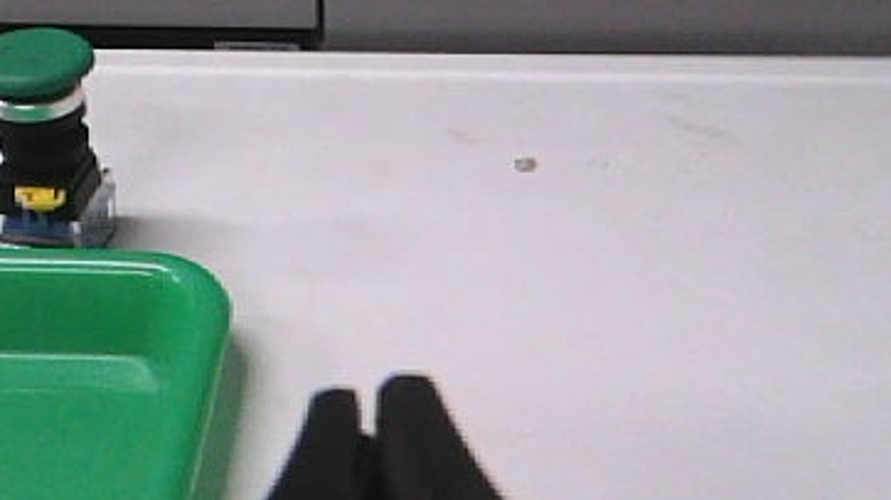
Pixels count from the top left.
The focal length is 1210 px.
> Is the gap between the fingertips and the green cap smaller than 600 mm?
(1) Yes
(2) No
1
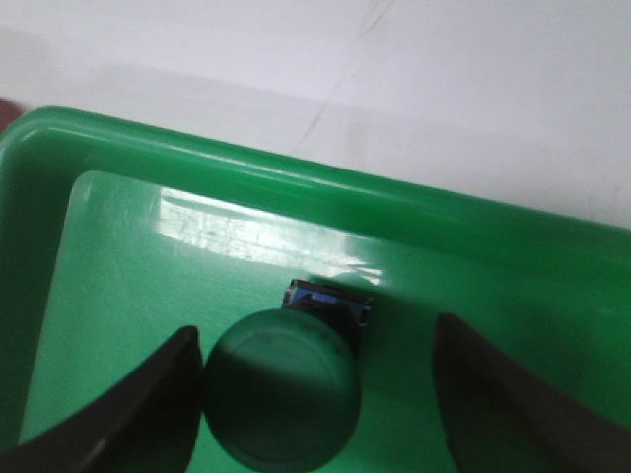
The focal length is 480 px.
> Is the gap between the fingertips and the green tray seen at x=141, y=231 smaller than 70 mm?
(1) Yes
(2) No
2
